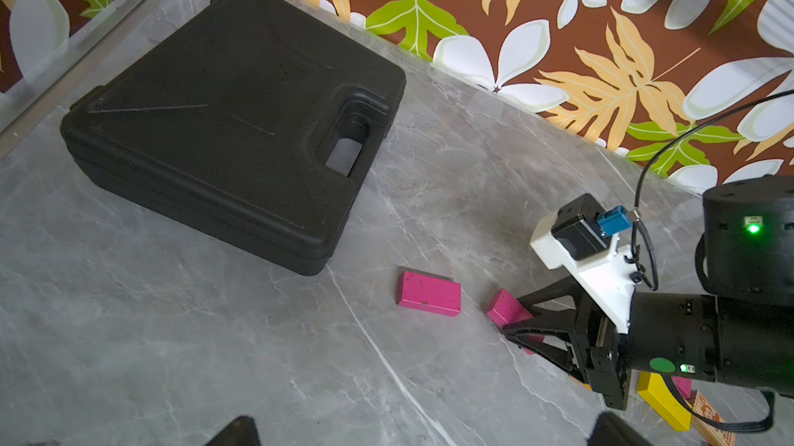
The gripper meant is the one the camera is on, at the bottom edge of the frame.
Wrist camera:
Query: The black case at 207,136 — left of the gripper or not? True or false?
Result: True.
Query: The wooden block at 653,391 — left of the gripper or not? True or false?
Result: False.
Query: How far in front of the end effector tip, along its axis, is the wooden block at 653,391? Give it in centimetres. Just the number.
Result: 20.1
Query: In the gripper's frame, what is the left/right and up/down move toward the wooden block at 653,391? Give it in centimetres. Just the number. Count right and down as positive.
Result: (25.2, 21.6)
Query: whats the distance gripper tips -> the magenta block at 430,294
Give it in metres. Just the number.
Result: 0.224
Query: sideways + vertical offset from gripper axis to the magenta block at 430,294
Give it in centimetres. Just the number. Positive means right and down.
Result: (0.7, 9.6)
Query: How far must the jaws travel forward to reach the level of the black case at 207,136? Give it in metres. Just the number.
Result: 0.192
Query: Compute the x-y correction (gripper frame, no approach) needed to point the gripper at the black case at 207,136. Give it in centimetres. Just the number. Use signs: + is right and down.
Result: (-15.7, -4.1)
